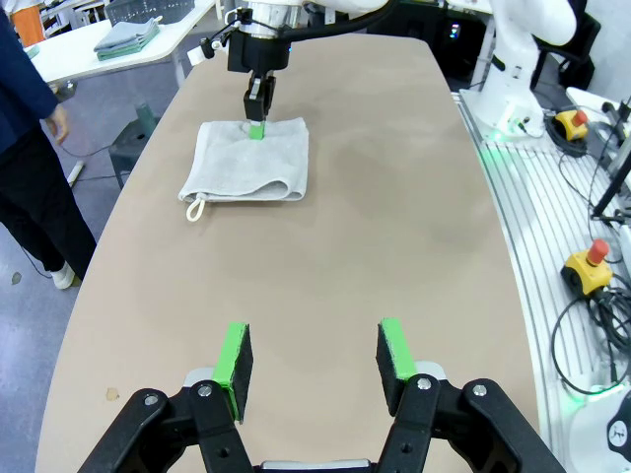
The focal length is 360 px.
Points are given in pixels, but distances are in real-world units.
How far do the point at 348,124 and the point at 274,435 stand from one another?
0.507m

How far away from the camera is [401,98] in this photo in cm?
66.9

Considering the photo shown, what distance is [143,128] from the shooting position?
4.427 ft

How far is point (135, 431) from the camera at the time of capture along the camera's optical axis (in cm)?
7.9

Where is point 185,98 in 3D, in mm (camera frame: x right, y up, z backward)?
(-276, 311, -692)

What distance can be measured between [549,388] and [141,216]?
708 mm

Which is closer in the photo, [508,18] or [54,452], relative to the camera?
[54,452]

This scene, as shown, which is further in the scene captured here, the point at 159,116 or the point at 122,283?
the point at 159,116

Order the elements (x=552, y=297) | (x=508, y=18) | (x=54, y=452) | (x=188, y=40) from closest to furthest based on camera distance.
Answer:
(x=54, y=452)
(x=552, y=297)
(x=508, y=18)
(x=188, y=40)

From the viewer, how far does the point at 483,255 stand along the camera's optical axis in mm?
450

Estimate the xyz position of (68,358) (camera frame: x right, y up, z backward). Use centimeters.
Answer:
(-31.8, -14.9, -36.9)

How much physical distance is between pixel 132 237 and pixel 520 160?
2.799 ft

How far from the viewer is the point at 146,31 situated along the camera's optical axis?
90.7 centimetres

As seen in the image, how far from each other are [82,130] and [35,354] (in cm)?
172.9

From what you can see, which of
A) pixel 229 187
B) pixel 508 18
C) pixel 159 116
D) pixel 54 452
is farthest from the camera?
pixel 159 116

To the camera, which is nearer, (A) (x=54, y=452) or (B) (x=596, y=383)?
(A) (x=54, y=452)

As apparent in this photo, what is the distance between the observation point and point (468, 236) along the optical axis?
0.469m

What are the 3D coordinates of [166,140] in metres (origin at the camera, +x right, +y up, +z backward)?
(-0.275, 0.190, -0.607)

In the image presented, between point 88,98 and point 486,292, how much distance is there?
324.7 cm

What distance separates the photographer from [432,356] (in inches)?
14.72

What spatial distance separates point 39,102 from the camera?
0.721m

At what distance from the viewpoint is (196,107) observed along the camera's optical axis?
2.180 ft

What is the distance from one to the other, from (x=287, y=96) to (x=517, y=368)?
618 mm
